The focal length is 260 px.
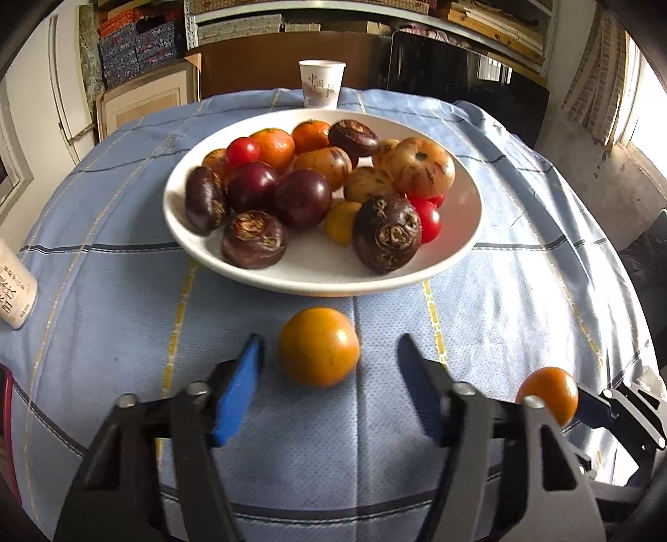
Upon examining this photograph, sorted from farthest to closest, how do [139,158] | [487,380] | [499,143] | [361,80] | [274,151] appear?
1. [361,80]
2. [499,143]
3. [139,158]
4. [274,151]
5. [487,380]

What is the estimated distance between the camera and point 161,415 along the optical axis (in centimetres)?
6.1

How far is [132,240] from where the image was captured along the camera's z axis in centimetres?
17.5

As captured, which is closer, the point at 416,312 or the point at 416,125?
the point at 416,312

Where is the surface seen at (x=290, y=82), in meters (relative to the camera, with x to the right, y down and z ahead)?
(-0.179, -0.882, 0.925)

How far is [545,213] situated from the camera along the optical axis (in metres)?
0.213

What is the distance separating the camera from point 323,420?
0.371 feet

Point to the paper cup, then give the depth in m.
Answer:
(321, 84), 0.312 m

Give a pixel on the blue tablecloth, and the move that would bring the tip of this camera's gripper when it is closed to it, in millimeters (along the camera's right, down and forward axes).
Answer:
(125, 292), offset (-151, -22, 16)

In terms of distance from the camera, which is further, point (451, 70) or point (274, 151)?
point (451, 70)

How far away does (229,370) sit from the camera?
8.2 centimetres

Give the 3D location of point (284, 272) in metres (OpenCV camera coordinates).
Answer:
(-0.026, -0.002, 0.146)

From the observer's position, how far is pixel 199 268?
16.2 cm

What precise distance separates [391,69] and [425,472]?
1.264 m

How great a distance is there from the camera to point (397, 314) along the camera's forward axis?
151mm

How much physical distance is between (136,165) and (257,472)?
376 millimetres

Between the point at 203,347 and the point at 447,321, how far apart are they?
0.487ft

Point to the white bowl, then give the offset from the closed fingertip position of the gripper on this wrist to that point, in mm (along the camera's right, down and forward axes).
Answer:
(459, 234), offset (87, -62, 25)

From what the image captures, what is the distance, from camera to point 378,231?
0.131 meters

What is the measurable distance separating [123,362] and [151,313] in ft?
0.130
